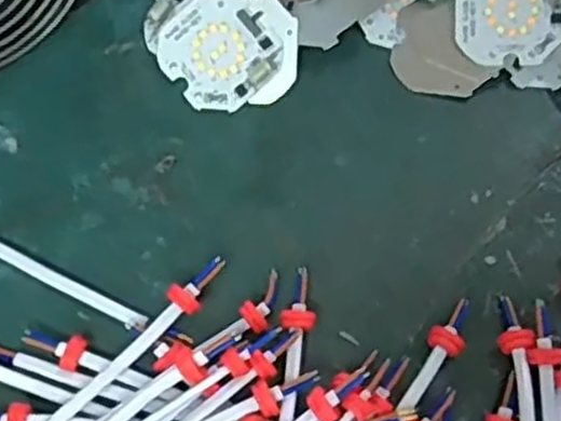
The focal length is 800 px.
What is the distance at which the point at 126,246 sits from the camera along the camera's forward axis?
0.340 m

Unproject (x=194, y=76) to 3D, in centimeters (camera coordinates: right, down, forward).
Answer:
(-3.6, -5.8, 35.7)

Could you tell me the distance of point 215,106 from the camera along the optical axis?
35.6 centimetres

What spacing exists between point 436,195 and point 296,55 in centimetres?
8.6

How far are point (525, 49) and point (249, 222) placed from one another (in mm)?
139

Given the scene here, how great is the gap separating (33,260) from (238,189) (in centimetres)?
8.9

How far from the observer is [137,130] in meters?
0.357

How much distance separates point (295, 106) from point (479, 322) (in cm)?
12.2

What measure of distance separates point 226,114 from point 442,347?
13.7 centimetres

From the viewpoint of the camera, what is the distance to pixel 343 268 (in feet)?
1.086

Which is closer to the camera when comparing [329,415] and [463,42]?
[329,415]

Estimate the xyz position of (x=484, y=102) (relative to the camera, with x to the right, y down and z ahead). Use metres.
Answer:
(0.089, -0.047, 0.346)

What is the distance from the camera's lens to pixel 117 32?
373 millimetres

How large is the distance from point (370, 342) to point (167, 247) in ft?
0.304

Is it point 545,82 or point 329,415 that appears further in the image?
point 545,82

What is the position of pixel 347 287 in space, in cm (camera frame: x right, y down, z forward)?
(2.8, 3.2, 32.8)

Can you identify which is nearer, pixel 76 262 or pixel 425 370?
pixel 425 370

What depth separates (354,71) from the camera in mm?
355

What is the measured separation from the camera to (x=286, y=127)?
1.151 ft

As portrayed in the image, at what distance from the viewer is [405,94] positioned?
35.0 cm

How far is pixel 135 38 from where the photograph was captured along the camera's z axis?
370 mm
